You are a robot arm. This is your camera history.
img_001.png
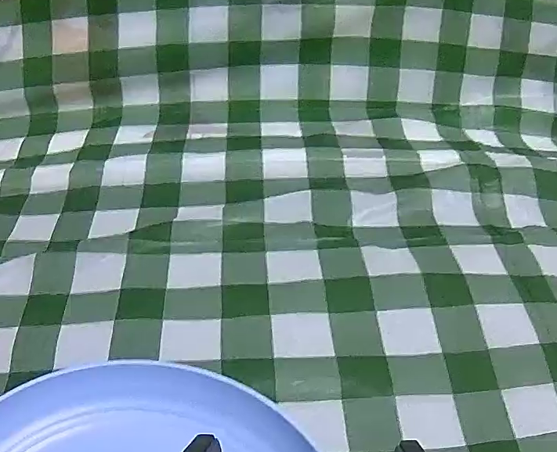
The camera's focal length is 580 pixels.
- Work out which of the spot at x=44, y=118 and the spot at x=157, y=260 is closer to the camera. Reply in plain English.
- The spot at x=157, y=260 sits closer.
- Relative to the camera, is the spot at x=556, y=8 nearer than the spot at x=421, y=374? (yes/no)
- No
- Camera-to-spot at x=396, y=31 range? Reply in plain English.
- Somewhere near 0.500 metres.
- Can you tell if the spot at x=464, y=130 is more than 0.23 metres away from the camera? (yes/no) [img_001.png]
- Yes
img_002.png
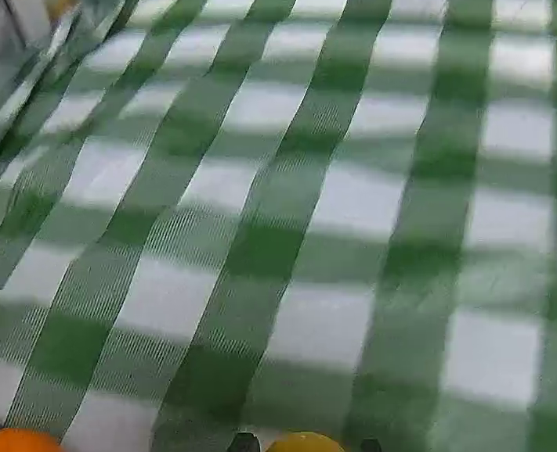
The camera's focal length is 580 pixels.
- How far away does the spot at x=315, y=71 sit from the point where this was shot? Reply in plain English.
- I'd estimate 0.303 metres.
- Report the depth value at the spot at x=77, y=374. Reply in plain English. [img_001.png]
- Maybe 0.269 metres.
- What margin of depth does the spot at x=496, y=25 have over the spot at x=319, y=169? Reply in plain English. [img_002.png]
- 0.055 metres.
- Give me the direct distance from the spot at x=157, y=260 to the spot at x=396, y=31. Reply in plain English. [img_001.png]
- That's roughly 0.297 metres.
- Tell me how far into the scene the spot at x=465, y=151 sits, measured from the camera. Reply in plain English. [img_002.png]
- 0.248 metres.
